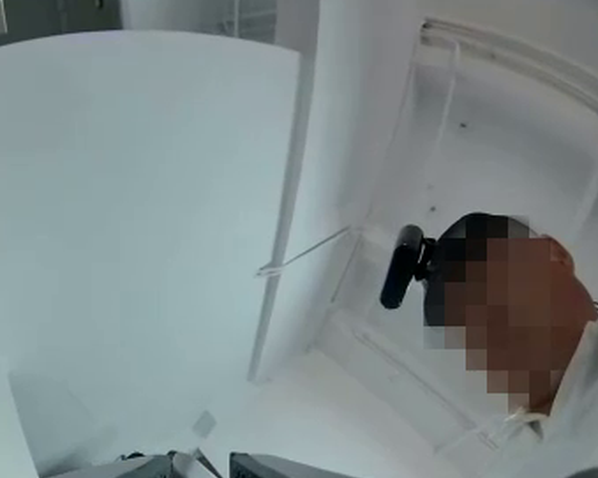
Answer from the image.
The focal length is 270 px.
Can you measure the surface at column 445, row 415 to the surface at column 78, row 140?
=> Approximately 3.11m.
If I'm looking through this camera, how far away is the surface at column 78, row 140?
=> I'd estimate 0.54m.
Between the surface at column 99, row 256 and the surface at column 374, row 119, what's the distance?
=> I'd say 1.73m.
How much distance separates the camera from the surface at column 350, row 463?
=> About 1.85m.
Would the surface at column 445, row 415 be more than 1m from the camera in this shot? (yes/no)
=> Yes.
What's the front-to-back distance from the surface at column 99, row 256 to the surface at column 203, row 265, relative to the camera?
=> by 0.42m
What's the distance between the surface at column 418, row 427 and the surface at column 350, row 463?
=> Just about 0.84m.
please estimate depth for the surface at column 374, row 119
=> Around 1.77m.
